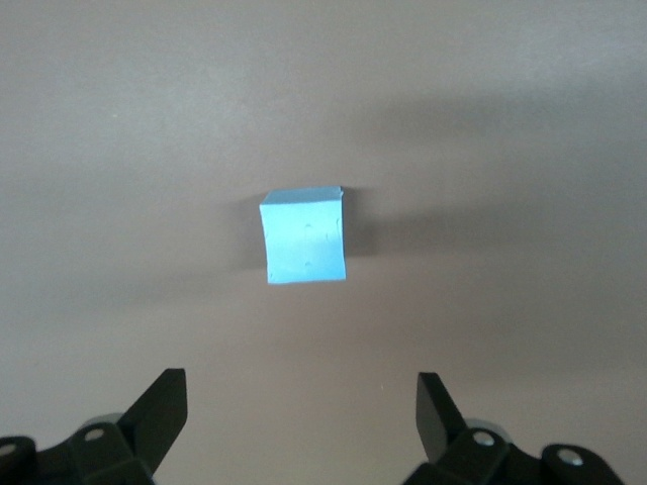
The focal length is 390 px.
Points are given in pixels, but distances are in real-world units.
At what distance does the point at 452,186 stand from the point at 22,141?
1.175 ft

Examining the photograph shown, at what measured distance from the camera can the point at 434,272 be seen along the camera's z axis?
13.78 inches

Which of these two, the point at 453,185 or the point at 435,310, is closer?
the point at 453,185

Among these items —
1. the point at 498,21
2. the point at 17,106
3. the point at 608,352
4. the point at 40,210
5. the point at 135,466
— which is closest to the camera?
the point at 135,466

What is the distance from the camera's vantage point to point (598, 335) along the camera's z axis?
36.7cm

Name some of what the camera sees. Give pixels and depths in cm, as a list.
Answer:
- blue block [305, 237]: 28.4 cm

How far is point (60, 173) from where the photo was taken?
12.96 inches

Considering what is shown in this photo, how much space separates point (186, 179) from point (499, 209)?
266 mm

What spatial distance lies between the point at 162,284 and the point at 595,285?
1.295 feet

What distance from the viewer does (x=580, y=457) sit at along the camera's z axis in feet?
0.31

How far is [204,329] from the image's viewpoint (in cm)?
37.3

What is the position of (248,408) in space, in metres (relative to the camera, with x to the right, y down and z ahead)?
(-0.081, 0.167, 0.401)

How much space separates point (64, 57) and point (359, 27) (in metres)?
0.23

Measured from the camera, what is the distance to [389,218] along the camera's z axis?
0.34m

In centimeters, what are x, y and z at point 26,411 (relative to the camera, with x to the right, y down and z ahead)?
(-31.5, 17.3, 40.9)

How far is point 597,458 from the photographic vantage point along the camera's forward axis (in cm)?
9.6

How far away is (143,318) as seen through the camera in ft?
1.22

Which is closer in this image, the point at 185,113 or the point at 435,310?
the point at 185,113
